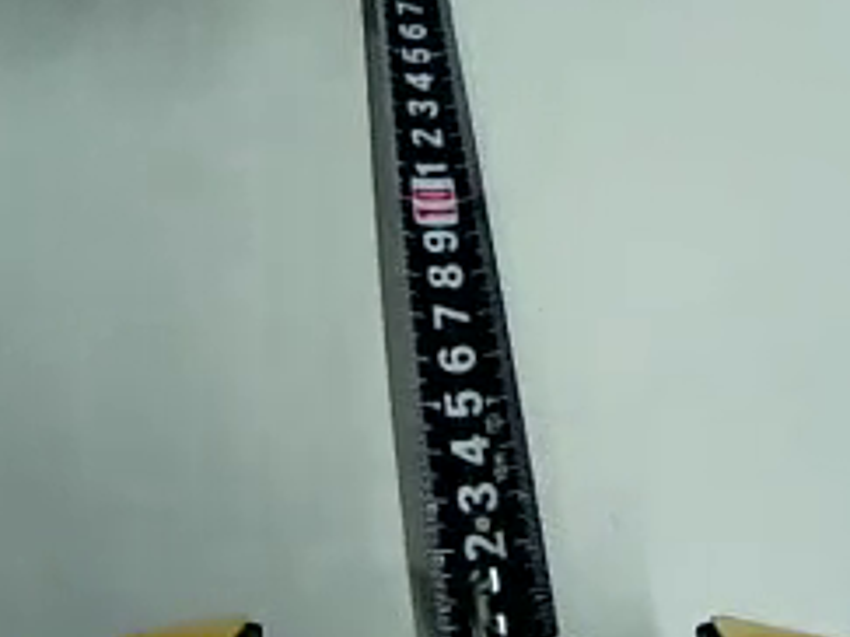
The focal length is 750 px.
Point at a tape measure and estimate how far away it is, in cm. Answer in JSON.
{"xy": [463, 435], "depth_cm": 14.6}
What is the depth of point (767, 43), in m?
0.211
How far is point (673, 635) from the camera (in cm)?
13.8
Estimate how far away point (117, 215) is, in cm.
18.7
